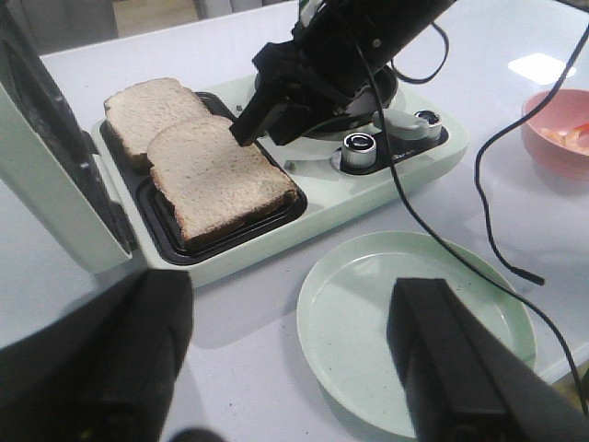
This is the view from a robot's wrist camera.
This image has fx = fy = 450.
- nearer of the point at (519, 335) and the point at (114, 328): point at (114, 328)
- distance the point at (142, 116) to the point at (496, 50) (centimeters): 57.6
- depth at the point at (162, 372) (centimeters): 8.7
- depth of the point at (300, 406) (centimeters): 33.5
